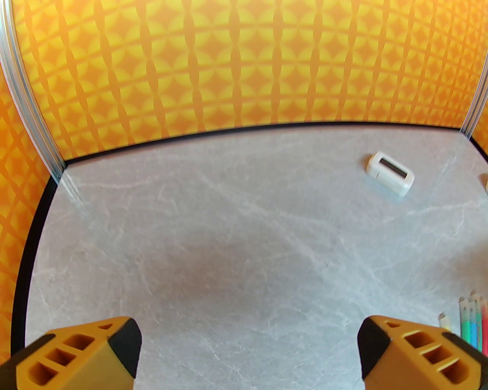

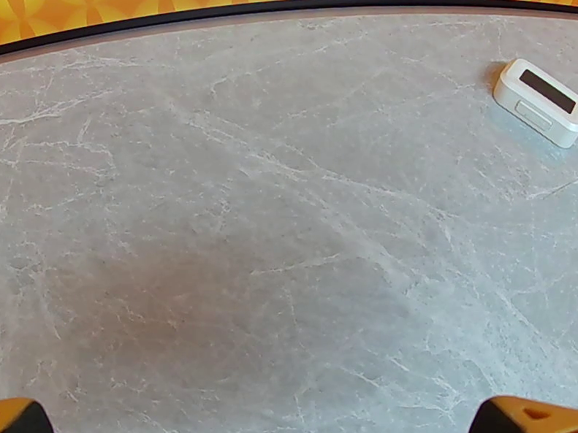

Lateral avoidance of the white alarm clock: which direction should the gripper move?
Left
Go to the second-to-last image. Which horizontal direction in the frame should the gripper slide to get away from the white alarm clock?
Left
